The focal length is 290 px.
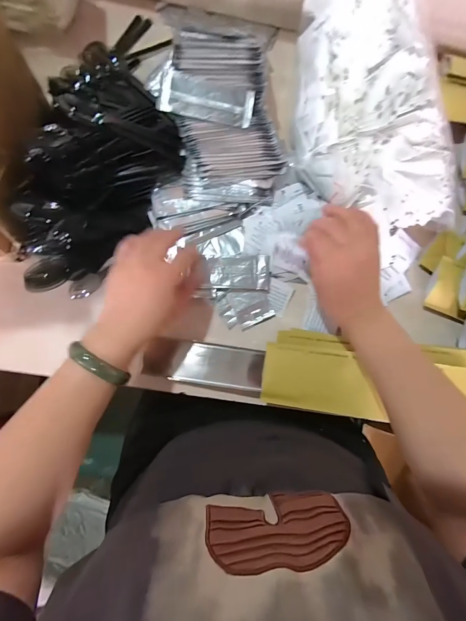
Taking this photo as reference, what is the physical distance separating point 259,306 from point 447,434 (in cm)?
24.9

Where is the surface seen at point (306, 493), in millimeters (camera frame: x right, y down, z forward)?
(58, 144, 229)

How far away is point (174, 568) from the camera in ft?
0.569

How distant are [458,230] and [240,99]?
37.6 centimetres

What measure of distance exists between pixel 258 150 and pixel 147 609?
46.2 cm

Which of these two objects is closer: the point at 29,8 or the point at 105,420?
the point at 29,8

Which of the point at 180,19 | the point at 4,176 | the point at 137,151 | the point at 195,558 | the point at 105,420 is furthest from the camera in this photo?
the point at 105,420

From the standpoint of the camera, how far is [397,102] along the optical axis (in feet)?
1.173

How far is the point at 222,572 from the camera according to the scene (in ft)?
0.567

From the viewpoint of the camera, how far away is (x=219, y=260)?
1.330ft

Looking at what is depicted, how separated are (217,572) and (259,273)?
31.6 centimetres

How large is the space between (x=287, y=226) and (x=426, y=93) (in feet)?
0.731

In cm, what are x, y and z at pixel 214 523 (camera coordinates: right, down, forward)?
(-1.3, 14.7, 20.0)

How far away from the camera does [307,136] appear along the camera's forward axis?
1.318 ft

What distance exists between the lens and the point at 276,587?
0.166 meters

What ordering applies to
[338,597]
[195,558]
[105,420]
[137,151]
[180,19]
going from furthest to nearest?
[105,420] > [180,19] > [137,151] > [195,558] > [338,597]

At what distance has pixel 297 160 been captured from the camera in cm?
42.0

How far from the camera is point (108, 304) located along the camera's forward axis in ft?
1.049

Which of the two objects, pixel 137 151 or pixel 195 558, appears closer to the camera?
pixel 195 558

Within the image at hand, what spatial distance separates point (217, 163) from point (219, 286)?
169mm

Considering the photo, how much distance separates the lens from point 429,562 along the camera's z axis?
0.180 metres

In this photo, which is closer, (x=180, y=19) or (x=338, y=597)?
(x=338, y=597)

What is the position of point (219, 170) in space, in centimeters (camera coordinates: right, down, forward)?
(-1.9, -19.3, 40.0)
